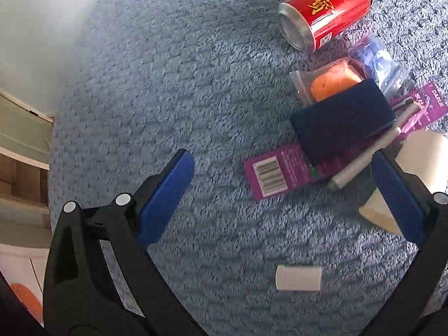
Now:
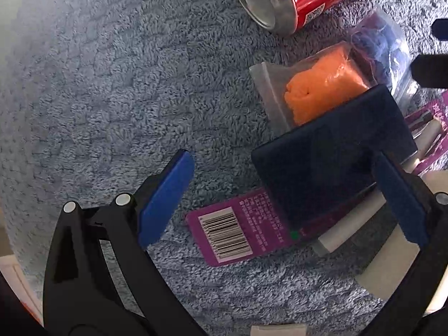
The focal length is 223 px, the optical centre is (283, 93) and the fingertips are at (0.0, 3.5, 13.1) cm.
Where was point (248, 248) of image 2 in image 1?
[284, 184]
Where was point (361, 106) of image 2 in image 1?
[356, 91]
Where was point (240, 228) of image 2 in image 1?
[280, 171]
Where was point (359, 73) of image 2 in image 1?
[356, 73]
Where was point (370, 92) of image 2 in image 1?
[361, 83]
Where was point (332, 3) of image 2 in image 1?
[338, 32]
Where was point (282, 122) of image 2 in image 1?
[309, 103]
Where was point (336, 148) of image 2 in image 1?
[340, 116]
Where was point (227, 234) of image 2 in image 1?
[271, 175]
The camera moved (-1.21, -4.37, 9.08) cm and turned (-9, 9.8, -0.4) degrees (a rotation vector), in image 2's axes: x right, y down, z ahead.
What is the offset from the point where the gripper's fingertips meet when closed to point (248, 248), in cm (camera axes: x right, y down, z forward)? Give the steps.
Match in image 1: (284, 184)
Lens distortion: too large to triangulate
Depth by eye ≈ 11.4 cm
Right of the camera ≈ -2.2 cm
Down from the camera ≈ 9.7 cm
From the fingertips = (right, down, depth) - fingertips = (-2.2, 9.7, 11.4) - (0.0, 3.5, 13.1) = (-2.2, 6.2, -1.7) cm
Between the fingers? no
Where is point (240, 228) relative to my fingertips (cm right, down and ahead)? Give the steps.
Match in image 1: (280, 171)
Lens distortion: too large to triangulate
Depth by eye ≈ 11.7 cm
Right of the camera ≈ -2.7 cm
Down from the camera ≈ 8.3 cm
From the fingertips = (right, down, depth) - fingertips = (-2.7, 8.3, 11.7) - (0.0, 3.5, 13.1) = (-2.7, 4.8, -1.4) cm
Between the fingers? no
